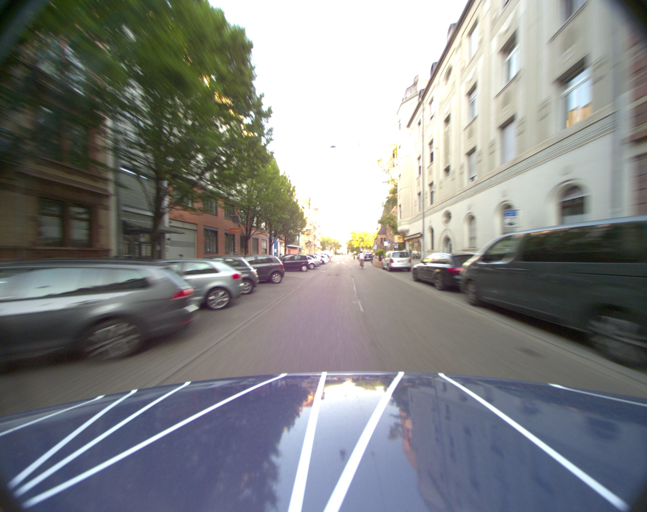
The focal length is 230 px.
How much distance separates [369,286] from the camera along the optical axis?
36.1 ft

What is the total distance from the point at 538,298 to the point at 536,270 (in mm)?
483

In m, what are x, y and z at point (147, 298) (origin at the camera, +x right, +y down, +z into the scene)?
(-2.79, 0.62, 3.56)

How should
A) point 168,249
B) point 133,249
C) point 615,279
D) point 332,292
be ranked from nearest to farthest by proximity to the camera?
1. point 615,279
2. point 332,292
3. point 133,249
4. point 168,249

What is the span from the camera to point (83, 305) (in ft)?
10.3

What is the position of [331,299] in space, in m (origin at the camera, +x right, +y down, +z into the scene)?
(0.23, 1.47, 8.10)

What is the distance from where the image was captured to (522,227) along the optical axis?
31.1 ft

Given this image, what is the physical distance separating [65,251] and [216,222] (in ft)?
41.7

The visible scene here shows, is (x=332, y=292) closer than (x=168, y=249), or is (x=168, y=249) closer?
(x=332, y=292)

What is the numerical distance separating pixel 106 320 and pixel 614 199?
1178 centimetres

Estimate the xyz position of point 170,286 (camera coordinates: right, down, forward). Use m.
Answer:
(-2.63, 0.48, 3.88)

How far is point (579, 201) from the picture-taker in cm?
860

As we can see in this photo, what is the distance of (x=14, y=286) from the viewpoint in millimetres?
2929

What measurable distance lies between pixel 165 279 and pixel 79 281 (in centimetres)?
104

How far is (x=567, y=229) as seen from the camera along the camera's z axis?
8028 mm

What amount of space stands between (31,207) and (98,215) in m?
2.53

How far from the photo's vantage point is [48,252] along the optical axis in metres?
9.64

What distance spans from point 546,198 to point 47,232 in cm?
2335

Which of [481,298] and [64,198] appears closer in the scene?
[481,298]

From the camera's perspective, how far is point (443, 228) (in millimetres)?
17183

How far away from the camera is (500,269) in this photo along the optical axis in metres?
4.96

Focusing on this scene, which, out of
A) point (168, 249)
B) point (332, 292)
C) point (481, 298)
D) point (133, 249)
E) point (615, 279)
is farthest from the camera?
point (168, 249)

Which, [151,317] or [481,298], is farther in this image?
[481,298]
